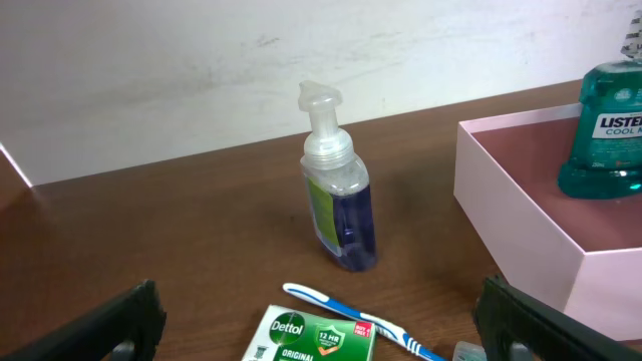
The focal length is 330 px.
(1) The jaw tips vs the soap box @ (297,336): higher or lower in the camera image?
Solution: higher
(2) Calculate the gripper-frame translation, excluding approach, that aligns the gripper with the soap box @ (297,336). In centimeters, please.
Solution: left: 1.7 cm; down: 13.2 cm
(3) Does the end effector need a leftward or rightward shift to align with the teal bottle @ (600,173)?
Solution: right
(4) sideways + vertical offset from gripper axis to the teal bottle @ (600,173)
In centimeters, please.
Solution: right: 27.8 cm; down: 6.3 cm
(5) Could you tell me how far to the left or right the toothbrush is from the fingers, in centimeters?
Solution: left: 2.0 cm
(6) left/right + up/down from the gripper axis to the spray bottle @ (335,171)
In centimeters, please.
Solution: right: 1.1 cm; down: 3.5 cm
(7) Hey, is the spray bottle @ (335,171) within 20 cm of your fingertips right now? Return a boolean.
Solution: true
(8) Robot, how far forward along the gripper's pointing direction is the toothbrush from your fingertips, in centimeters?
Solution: 15.1 cm
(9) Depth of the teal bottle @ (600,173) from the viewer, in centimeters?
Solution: 32.2 cm
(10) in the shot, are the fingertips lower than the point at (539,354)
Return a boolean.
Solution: false
